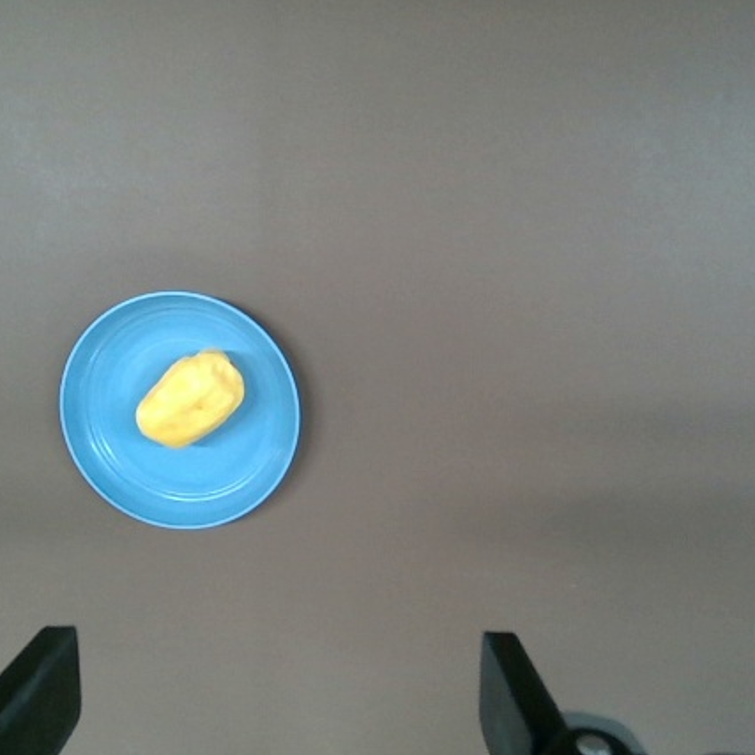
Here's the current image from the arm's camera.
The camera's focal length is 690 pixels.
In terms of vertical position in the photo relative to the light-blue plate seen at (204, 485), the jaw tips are further down.
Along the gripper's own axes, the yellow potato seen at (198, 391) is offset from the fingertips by 8.7 cm to the left, 2.1 cm up and 36.5 cm forward.
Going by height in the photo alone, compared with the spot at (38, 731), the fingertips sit higher.
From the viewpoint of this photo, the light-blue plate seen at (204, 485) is 58.6 cm away.
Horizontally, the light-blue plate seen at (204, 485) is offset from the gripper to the left.
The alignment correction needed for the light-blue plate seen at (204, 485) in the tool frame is 9.4 cm to the left and 6.6 cm down.
